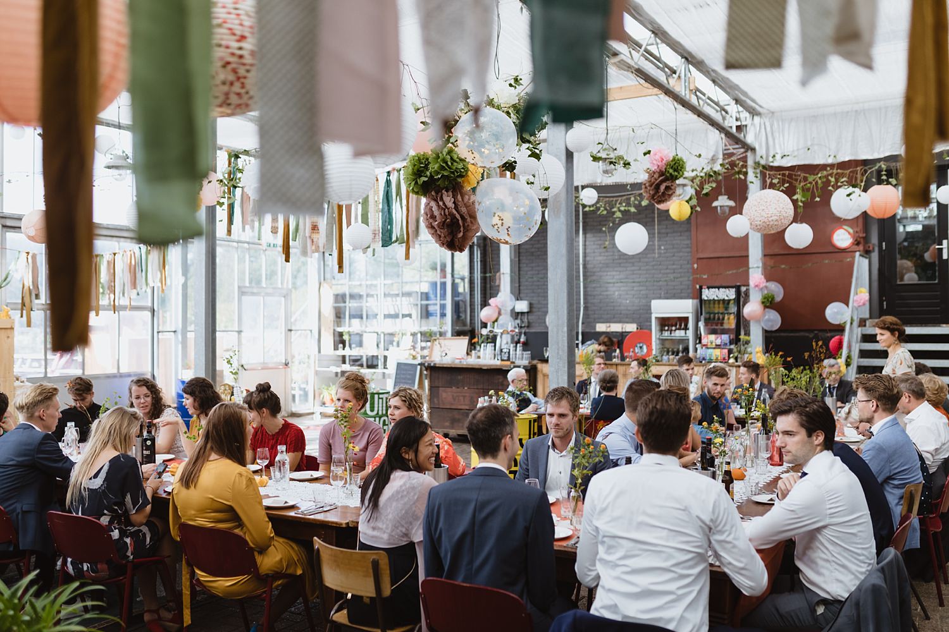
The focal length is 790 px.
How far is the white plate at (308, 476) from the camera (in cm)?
491.0
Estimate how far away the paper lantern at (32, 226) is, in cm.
728.5
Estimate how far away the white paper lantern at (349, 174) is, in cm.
276.0
